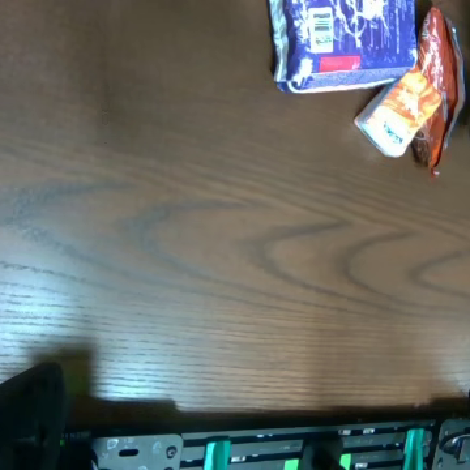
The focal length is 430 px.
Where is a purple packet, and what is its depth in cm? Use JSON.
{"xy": [346, 41], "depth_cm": 34.7}
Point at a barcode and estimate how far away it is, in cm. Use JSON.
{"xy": [320, 45], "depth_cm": 33.9}
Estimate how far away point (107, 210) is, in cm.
34.2
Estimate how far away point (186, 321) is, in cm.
38.0
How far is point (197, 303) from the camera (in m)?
0.382
